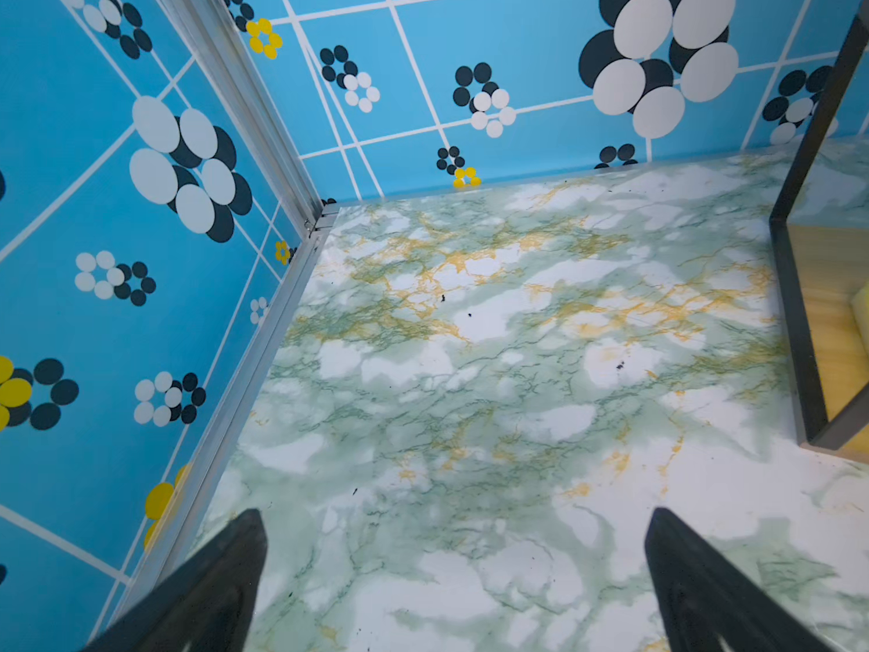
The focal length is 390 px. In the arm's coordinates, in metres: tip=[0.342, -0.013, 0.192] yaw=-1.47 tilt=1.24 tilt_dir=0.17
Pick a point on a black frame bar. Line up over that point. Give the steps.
Black frame bar: pixel (829, 434)
Going straight down, the gripper lands at: (514, 633)
Gap right in the picture: about 0.188 m
Gap up in the picture: about 0.071 m
Picture right, in the arm's axes = (cos(yaw), sin(yaw)) = (cos(-1.47), sin(-1.47)) = (0.101, -0.995)
Picture up, in the arm's axes = (-sin(yaw), cos(yaw)) = (0.995, 0.101)
Move = gap right * picture right + gap up * picture up = 0.188 * (0.101, -0.995) + 0.071 * (0.995, 0.101) = (0.090, -0.180) m
Target = tip + move = (0.342, -0.013) + (0.090, -0.180) = (0.432, -0.193) m
Length of the move = sqrt(0.090^2 + (-0.180)^2) = 0.201 m
Lined up before the move (within 0.02 m)? 0.201 >= 0.02, so no
